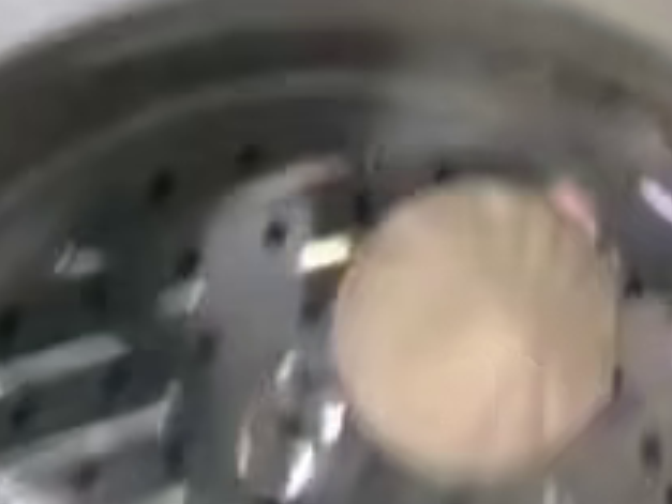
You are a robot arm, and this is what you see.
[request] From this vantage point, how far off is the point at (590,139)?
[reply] 11 inches
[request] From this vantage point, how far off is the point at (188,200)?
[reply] 11 inches
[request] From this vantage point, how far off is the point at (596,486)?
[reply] 11 inches
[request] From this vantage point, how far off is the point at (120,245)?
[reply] 11 inches
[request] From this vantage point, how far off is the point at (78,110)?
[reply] 10 inches
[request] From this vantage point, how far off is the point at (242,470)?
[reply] 11 inches
